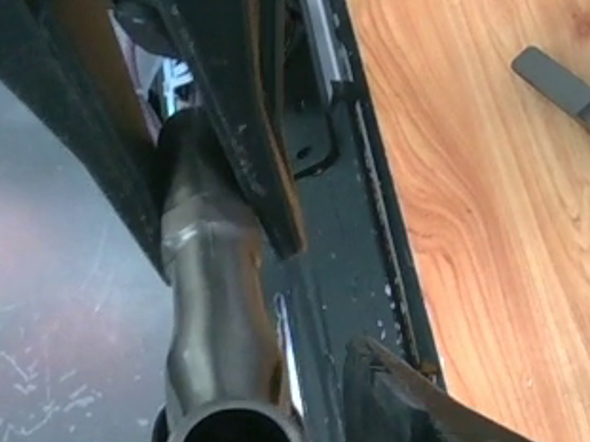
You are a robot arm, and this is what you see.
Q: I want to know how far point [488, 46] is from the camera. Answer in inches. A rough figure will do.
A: 18 in.
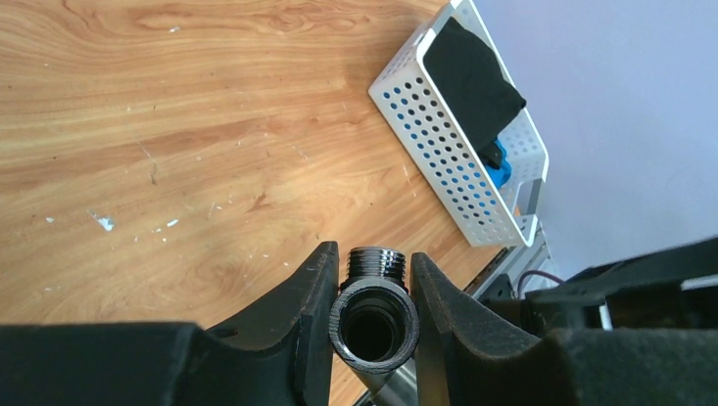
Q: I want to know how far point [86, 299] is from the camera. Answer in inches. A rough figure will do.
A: 10 in.
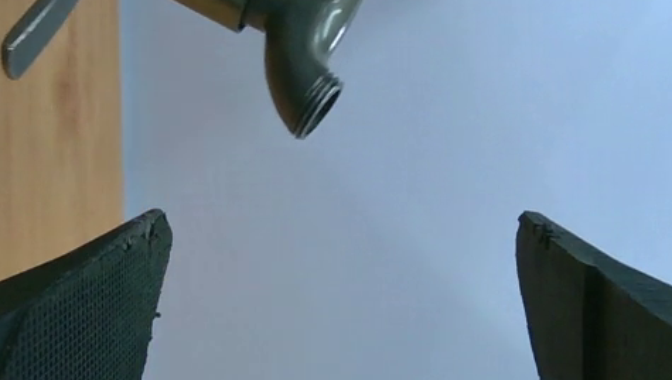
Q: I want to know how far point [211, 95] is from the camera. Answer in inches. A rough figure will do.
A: 31 in.
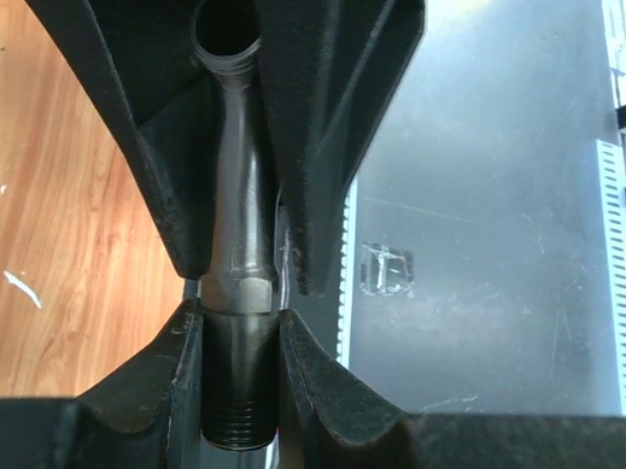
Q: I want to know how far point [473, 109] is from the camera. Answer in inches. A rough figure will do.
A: 23 in.
